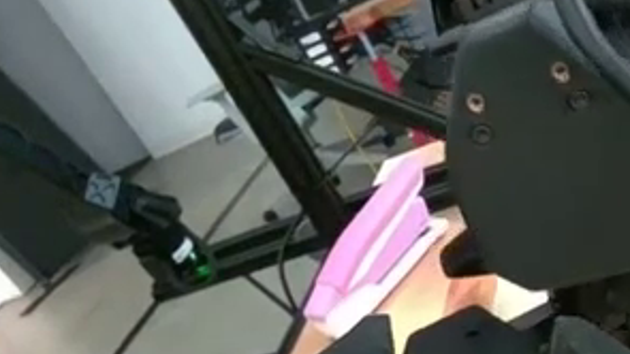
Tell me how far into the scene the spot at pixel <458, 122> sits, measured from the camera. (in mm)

Approximately 182 millimetres.

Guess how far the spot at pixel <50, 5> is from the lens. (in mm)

Roughly 5095 millimetres.

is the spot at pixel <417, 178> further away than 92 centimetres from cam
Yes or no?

No

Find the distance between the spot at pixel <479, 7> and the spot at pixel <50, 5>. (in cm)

I'd say 530.2 centimetres.

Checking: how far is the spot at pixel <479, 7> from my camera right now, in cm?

I'd estimate 22.4 centimetres.

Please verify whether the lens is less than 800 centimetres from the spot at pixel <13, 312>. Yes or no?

Yes

